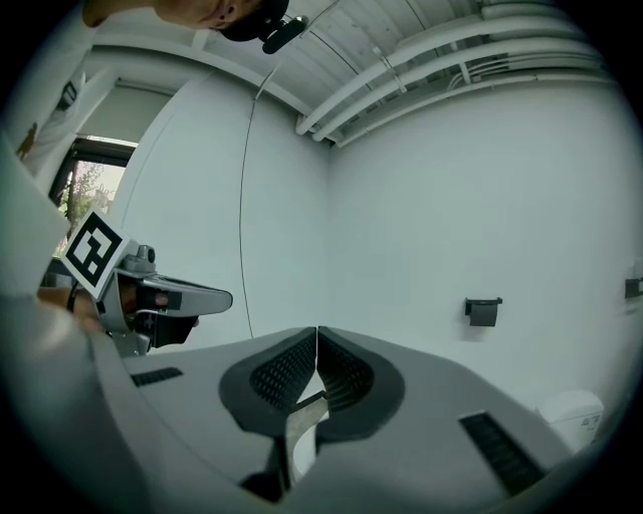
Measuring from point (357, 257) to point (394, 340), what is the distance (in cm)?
65.6

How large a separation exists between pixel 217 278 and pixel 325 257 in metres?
0.888

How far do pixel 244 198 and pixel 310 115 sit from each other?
967 mm

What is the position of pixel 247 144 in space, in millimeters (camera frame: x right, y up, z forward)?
(-554, 834, 935)

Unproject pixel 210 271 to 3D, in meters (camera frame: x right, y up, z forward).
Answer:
(-0.628, -0.101, 0.750)

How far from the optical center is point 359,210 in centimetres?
122.0

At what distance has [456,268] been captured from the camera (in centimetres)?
66.5

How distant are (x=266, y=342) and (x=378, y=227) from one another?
3.673 feet

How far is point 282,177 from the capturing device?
44.87 inches

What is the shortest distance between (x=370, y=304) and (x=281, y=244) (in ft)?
2.552

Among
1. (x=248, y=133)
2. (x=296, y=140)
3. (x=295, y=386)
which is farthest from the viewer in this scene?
(x=296, y=140)

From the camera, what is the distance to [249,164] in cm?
94.9

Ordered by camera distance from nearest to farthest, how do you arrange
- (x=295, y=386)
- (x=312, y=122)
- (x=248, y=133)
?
(x=295, y=386)
(x=248, y=133)
(x=312, y=122)

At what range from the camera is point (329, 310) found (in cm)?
130.6

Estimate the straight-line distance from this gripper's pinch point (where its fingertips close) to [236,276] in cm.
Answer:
90.6

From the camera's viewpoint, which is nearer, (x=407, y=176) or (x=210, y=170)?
(x=210, y=170)

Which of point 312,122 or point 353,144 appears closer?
point 312,122

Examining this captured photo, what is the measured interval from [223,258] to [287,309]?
0.574 meters

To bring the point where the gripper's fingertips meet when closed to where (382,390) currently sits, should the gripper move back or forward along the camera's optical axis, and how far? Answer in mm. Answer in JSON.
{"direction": "back", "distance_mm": 63}

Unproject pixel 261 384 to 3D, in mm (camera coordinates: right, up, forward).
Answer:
(-28, -63, 56)

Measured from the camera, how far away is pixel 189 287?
12.8 centimetres

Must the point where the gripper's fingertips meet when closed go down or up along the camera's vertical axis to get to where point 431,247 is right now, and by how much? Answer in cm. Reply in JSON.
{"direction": "up", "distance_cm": 9.1}

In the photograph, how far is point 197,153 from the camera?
695 mm

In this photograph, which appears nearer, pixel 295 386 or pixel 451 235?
pixel 295 386

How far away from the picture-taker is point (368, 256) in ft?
3.618

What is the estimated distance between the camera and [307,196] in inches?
51.60

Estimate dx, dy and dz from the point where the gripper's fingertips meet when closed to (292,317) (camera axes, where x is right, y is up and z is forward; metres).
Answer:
(-0.206, -0.435, 0.987)
